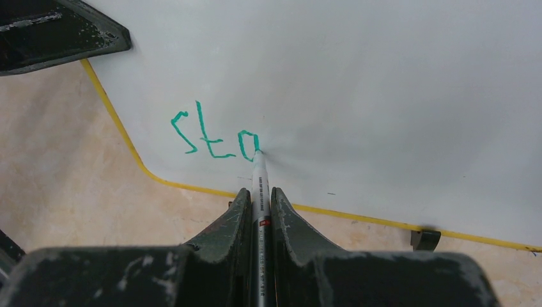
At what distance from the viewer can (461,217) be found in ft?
0.65

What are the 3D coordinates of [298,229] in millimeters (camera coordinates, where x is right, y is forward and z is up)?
(9, 89, -24)

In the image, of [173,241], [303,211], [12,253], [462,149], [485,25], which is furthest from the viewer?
[12,253]

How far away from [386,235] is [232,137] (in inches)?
6.37

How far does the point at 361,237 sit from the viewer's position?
24.9 cm

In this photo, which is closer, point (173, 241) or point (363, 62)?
point (363, 62)

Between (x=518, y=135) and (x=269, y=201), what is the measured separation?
0.451 ft

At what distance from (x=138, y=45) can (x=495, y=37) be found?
183mm

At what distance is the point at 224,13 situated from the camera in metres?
0.14

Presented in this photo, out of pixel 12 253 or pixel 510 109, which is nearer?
pixel 510 109

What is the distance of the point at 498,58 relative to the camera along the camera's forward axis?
123mm

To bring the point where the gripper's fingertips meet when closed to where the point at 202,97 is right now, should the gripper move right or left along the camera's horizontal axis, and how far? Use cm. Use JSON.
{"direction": "left", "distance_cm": 4.1}

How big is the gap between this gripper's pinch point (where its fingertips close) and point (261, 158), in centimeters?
4.2

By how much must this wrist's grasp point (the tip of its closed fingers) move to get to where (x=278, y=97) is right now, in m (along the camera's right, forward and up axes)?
(0.009, 0.018, 0.055)

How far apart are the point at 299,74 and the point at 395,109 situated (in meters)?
0.06

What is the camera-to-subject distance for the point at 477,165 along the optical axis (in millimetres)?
164

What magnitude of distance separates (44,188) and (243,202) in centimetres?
33.0

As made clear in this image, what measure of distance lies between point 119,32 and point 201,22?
0.05 m

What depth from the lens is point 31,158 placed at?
33.5cm

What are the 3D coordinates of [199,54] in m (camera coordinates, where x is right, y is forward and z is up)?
(-0.041, 0.159, 0.058)

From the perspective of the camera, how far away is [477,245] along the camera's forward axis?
23.1cm

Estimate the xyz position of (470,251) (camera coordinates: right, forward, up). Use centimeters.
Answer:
(16.9, 23.2, -8.2)

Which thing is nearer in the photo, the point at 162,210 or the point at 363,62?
the point at 363,62

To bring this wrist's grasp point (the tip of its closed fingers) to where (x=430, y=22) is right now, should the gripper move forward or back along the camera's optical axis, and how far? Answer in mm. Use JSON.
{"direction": "back", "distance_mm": 29}

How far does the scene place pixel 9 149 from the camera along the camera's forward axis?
1.130 feet

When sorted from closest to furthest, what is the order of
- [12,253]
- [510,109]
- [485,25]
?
[485,25], [510,109], [12,253]

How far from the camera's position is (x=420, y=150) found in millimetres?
167
